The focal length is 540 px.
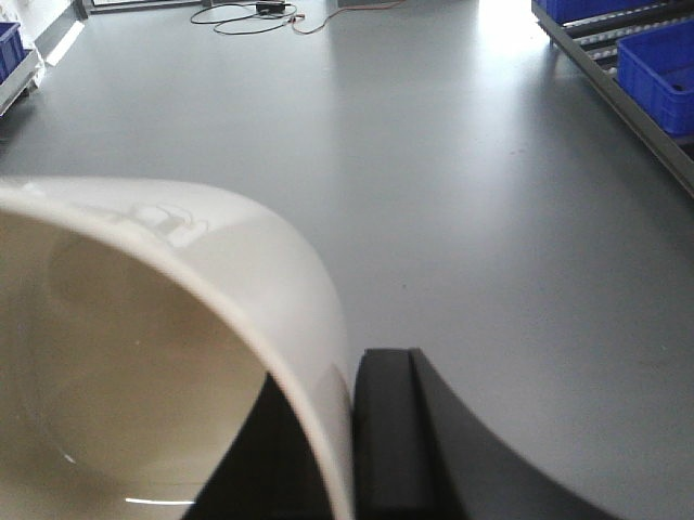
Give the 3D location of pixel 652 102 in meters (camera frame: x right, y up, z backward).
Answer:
(0.902, 0.406, -1.578)

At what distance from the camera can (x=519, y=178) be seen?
1.798 metres

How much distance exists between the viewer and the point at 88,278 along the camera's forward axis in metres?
0.156

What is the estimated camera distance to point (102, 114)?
243.5 cm

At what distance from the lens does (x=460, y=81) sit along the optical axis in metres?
2.375

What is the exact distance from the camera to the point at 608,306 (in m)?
1.360

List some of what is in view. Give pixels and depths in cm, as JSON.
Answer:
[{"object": "white bin", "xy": [164, 326], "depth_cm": 16.8}]

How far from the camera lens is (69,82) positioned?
274.5cm

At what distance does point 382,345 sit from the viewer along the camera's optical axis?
1328 millimetres

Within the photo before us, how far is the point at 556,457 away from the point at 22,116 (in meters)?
2.584

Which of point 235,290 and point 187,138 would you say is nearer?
point 235,290

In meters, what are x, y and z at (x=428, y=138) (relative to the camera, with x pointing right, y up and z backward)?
(0.320, 0.392, -2.042)

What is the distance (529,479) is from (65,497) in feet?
0.492

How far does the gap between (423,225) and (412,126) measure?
24.41 inches

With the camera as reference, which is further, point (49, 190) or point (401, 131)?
point (401, 131)

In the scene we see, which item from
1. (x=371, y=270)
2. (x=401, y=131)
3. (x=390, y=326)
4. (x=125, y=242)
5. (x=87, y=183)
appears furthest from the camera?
(x=401, y=131)

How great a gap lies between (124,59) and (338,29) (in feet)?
3.878

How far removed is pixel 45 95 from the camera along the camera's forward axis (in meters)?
2.645
